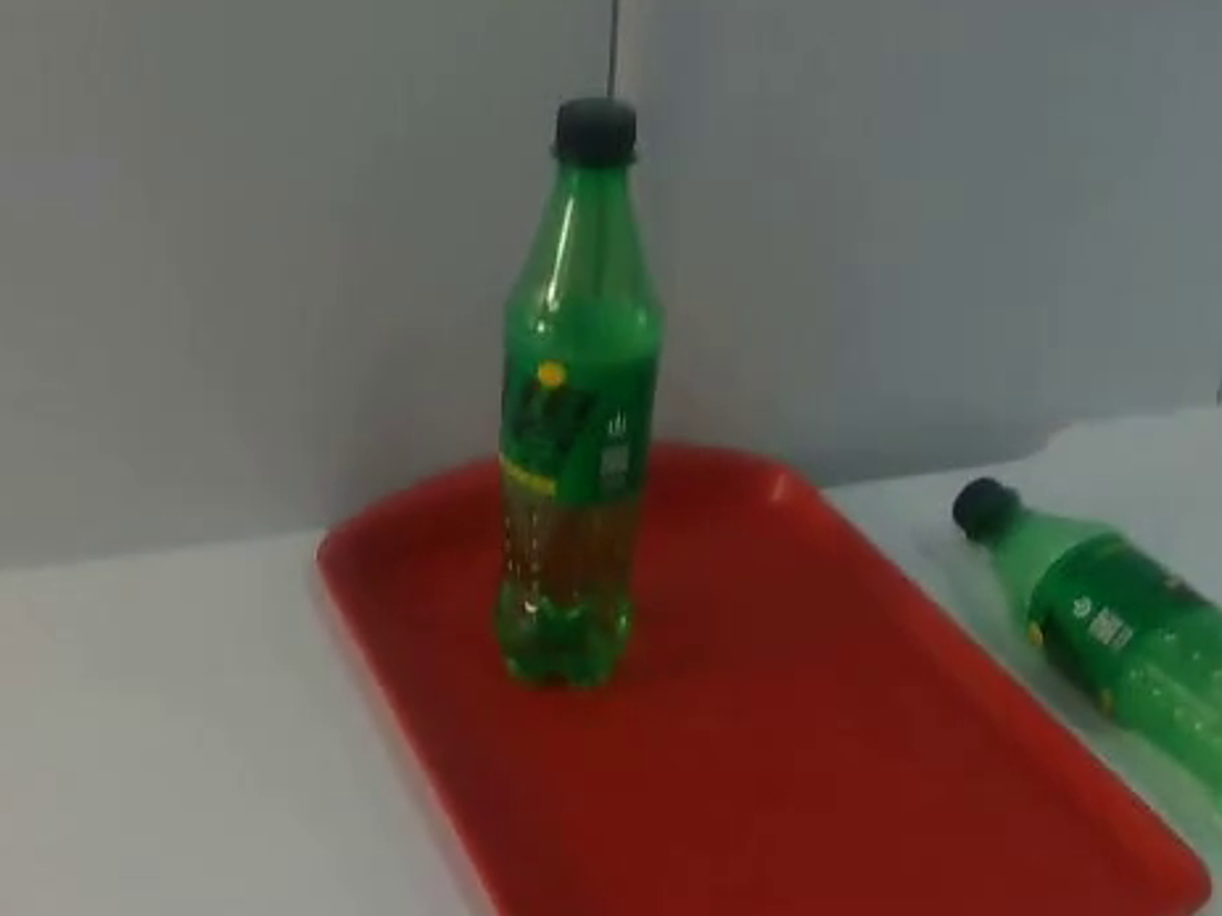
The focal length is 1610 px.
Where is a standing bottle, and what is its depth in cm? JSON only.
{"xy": [576, 428], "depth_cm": 60.0}
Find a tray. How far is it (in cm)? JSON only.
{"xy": [845, 824], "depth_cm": 62.0}
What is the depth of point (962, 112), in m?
0.752
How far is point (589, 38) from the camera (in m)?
0.663
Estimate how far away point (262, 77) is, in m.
0.626
